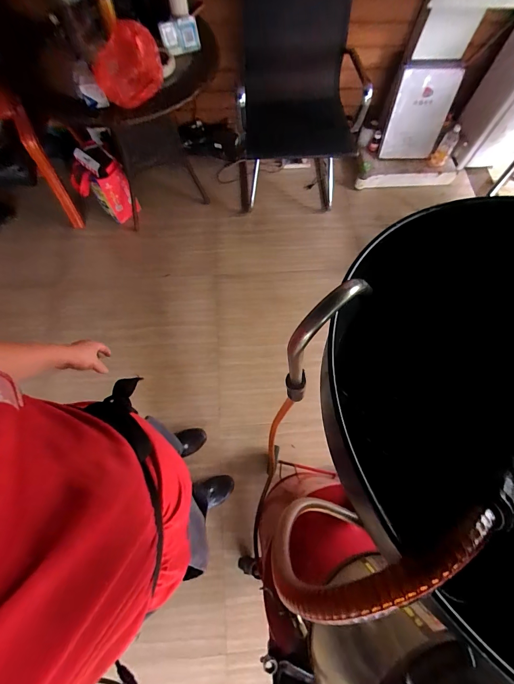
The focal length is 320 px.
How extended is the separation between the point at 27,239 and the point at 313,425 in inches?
70.05

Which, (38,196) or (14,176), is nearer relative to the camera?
(14,176)

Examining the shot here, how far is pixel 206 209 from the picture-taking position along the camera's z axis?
1.844 metres

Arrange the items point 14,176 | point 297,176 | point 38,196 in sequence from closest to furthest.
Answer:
point 14,176, point 38,196, point 297,176

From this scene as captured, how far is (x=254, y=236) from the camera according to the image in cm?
178.5

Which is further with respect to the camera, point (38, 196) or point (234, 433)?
point (38, 196)

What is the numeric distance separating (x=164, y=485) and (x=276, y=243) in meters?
1.561

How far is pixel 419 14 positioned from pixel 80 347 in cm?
235.4

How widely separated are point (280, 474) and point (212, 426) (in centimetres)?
36.4

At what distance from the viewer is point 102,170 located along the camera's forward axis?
1.417 m

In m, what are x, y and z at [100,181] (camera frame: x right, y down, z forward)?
(-0.714, -0.734, 1.441)

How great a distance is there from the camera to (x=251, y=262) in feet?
5.741

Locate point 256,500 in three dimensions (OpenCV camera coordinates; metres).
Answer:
(-0.001, 0.662, 1.323)

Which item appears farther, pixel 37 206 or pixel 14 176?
pixel 37 206

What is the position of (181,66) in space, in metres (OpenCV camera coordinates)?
(-0.255, -0.933, 1.068)

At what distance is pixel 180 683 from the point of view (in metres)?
1.131

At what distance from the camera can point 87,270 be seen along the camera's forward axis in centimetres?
173.8

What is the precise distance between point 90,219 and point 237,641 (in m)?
2.050

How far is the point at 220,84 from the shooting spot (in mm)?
1632

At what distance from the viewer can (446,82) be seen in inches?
69.80

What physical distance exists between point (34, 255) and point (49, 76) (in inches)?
34.93

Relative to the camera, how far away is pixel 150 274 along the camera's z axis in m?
1.730

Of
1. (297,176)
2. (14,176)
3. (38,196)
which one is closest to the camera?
(14,176)
